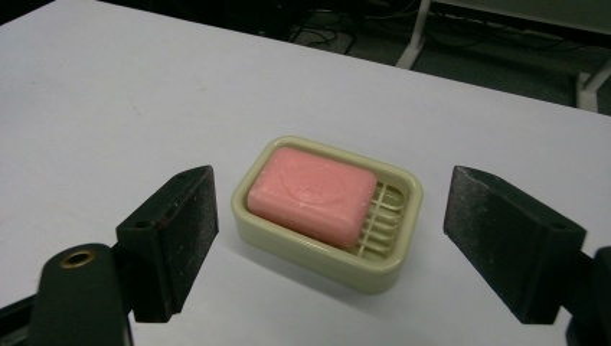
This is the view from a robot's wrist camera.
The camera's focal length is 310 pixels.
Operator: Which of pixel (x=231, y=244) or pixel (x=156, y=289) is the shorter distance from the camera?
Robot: Pixel (x=156, y=289).
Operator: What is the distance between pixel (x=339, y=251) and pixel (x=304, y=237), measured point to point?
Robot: 2.3 centimetres.
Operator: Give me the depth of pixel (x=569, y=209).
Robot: 24.1 centimetres.
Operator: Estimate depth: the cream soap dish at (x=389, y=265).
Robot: 18.5 centimetres.
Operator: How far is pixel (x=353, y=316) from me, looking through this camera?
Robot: 19.8 centimetres.
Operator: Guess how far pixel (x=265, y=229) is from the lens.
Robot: 20.3 centimetres.
